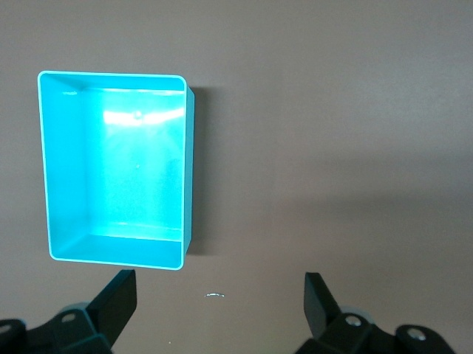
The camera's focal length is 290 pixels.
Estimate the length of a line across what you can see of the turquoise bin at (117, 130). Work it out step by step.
True span ≈ 24.6 cm
Edges: (44, 168), (191, 172)
Span in pixels = sqrt((191 - 44)^2 + (172 - 168)^2) = 147 px
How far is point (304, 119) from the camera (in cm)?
53.8
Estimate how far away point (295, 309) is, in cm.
59.3
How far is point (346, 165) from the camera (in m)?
0.545
